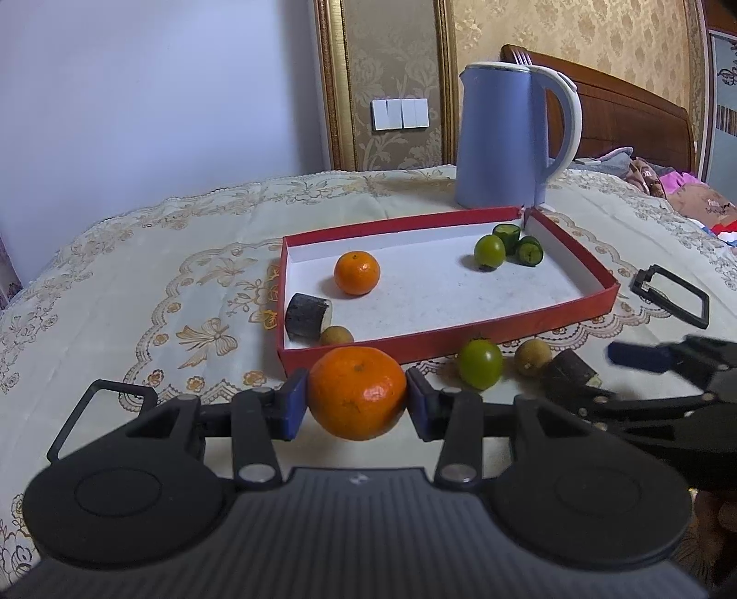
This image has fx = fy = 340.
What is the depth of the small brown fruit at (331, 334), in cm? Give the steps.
Physical size: about 2.3 cm
Edge pixels: (320, 336), (351, 333)
Apparent size = sqrt((351 - 320)^2 + (336 - 333)^2) = 31 px
Depth = focal length * physical size / apparent size = 340 * 2.3 / 31 = 25.2 cm
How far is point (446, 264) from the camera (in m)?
0.37
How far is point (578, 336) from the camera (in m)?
0.26
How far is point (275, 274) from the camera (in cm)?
37.9
